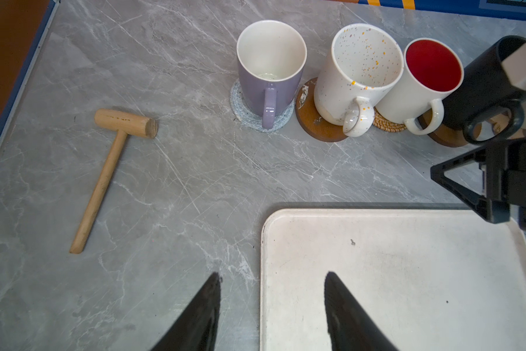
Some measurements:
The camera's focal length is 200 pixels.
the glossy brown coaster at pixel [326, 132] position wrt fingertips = 81 millimeters right, 1 millimeter up and 239 millimeters forward
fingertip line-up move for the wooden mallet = 206 millimeters left and 23 millimeters up
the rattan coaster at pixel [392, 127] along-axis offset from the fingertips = 263 millimeters
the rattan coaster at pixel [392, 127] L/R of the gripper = Right
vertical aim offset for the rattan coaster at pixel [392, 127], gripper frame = 2 millimeters up
